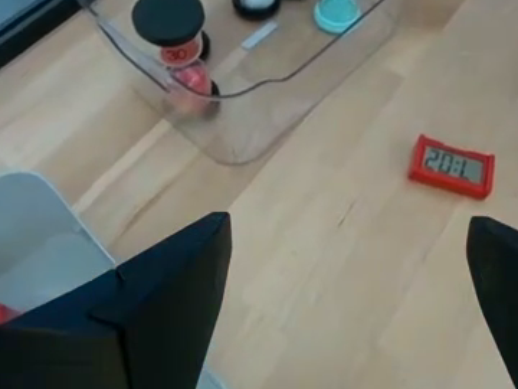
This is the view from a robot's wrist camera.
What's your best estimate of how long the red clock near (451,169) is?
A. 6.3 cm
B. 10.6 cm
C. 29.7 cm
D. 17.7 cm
A
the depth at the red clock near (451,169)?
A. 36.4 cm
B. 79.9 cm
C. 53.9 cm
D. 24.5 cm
A
